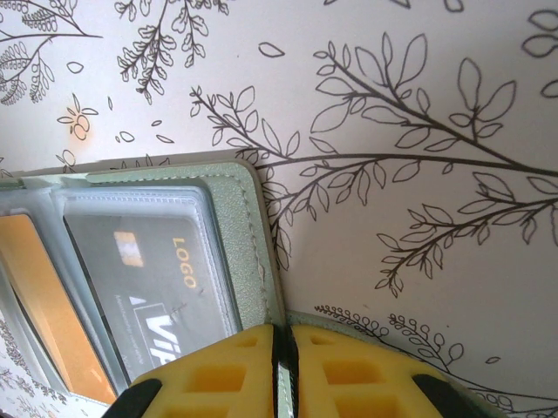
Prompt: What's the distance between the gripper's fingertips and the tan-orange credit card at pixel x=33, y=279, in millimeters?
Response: 102 millimeters.

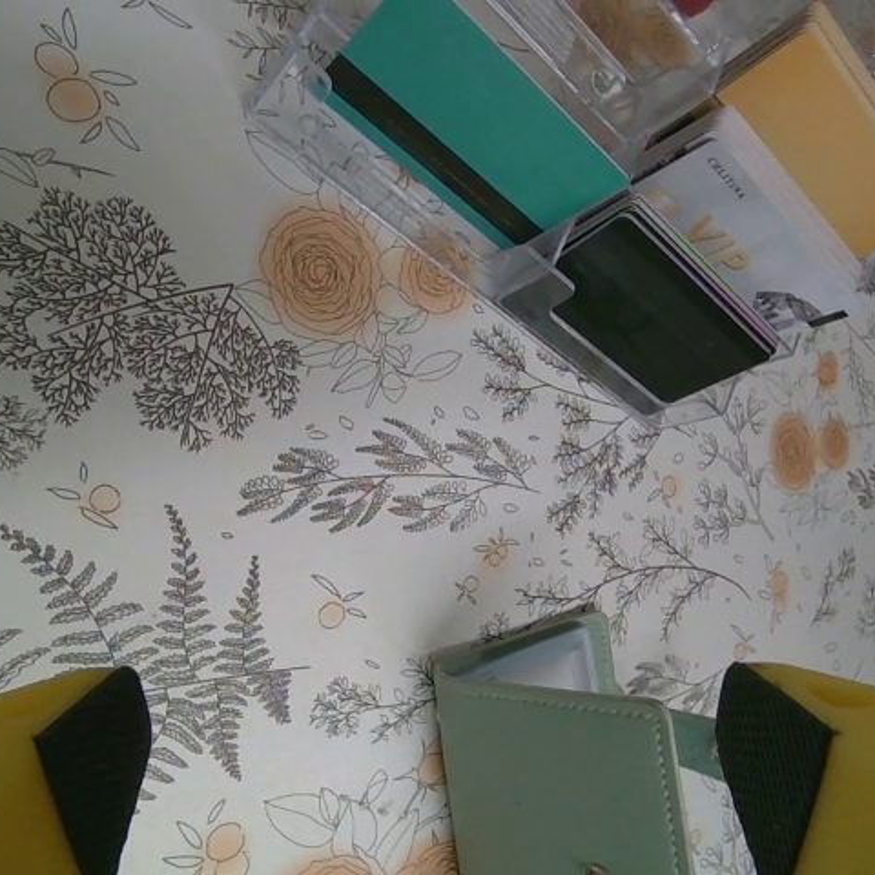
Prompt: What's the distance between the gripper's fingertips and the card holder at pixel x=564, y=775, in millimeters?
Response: 119 millimeters.

